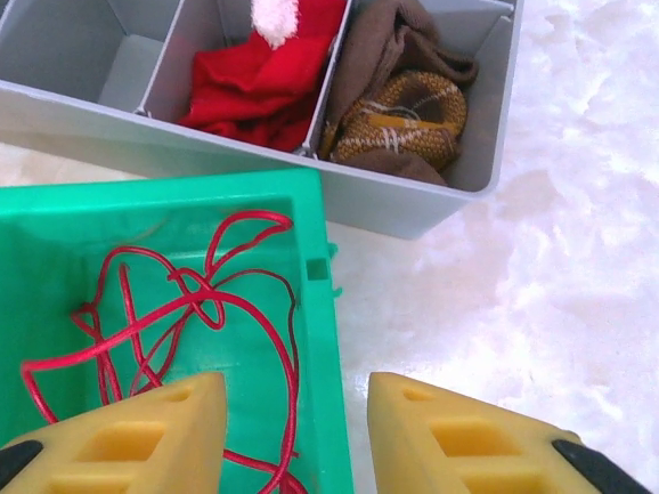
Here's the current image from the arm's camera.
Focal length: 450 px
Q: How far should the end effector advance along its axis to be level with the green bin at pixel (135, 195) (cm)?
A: Around 7.0 centimeters forward.
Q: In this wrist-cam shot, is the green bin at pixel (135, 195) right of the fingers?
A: No
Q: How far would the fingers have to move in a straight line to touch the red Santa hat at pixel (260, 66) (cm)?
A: Looks like 13.3 centimeters.
